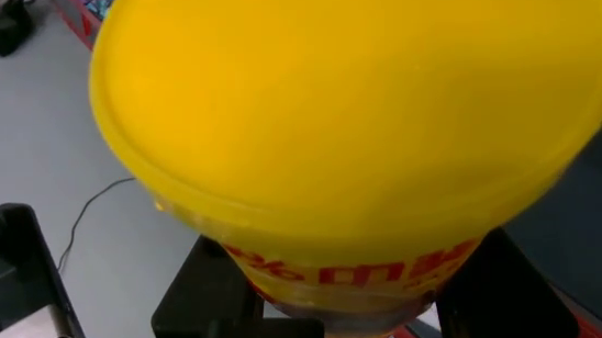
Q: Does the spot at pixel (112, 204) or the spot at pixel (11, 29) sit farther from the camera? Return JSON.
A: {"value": "spot at pixel (11, 29)"}
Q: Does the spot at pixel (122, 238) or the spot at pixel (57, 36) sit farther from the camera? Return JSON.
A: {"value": "spot at pixel (57, 36)"}
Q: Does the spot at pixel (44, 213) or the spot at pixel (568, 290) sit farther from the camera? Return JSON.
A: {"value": "spot at pixel (44, 213)"}
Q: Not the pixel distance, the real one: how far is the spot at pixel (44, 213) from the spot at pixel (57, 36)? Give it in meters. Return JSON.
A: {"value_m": 0.99}
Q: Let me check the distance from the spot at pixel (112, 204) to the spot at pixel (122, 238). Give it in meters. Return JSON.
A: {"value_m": 0.17}
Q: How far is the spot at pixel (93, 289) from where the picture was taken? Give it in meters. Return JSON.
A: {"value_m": 1.24}
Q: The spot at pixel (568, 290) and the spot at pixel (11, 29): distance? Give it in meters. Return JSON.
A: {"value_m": 2.33}
